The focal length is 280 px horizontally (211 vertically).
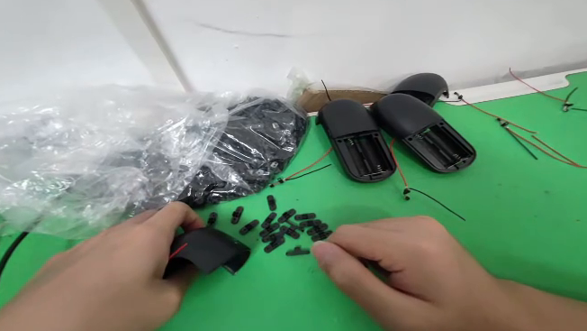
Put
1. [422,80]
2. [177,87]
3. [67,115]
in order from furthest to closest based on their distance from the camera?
1. [422,80]
2. [177,87]
3. [67,115]

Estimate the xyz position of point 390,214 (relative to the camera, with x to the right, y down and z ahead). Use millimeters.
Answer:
(94, 60, 285)

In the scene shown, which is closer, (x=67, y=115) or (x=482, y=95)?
(x=67, y=115)

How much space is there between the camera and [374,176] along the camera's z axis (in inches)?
11.49

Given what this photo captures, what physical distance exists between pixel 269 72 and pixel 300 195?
7.45 inches

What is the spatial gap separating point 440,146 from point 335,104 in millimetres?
131

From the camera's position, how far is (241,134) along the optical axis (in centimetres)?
30.1

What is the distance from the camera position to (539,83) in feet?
1.243

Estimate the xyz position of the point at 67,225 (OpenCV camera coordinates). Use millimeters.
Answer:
(-176, 60, 239)

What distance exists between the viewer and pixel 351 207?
291 mm

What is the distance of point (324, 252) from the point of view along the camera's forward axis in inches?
7.27

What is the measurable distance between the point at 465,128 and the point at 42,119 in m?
0.427

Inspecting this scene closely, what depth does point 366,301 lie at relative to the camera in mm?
163

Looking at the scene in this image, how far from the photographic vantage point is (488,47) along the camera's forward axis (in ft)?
1.170

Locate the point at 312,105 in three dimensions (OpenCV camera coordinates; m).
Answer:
(0.027, -0.106, 0.369)

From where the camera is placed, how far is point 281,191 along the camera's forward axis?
0.301m

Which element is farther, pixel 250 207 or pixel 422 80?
pixel 422 80

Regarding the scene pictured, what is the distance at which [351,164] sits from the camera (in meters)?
0.296

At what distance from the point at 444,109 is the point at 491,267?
0.778ft

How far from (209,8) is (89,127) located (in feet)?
0.575

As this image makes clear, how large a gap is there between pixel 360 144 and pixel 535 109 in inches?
9.99

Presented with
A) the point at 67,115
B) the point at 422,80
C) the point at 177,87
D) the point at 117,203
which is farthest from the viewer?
the point at 422,80
